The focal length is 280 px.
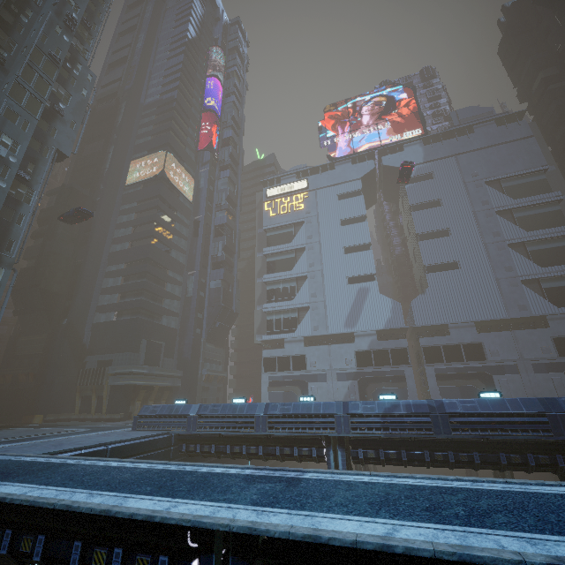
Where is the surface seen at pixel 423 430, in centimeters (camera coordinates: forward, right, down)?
(1766, 880, 924)

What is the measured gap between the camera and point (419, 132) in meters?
55.2

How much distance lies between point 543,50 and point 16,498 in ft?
284

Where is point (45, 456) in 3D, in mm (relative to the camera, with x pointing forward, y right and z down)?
(13555, -11373, 8366)

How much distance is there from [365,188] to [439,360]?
36849 mm

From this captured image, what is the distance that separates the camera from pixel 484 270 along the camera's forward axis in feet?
141

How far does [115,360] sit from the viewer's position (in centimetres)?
3806

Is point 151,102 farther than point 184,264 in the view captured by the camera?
Yes

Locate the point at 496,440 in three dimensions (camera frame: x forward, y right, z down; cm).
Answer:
(1670, 1266, 937)

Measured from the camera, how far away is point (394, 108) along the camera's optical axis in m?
59.4

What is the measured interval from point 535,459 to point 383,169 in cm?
5250

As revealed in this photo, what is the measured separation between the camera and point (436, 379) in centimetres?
4028

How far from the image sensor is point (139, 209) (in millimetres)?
48625

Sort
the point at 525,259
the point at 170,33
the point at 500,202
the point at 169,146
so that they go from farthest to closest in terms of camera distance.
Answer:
the point at 170,33, the point at 169,146, the point at 500,202, the point at 525,259

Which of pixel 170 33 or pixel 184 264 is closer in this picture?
pixel 184 264

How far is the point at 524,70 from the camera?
181 ft

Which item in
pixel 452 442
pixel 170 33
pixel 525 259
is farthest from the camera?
pixel 170 33

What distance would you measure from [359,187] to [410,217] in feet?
36.8

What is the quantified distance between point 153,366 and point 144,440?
22.3 metres

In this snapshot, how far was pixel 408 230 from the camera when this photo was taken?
56.9 metres

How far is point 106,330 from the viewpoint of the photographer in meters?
41.3

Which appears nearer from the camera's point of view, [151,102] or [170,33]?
[151,102]

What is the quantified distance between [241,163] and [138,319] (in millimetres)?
45063
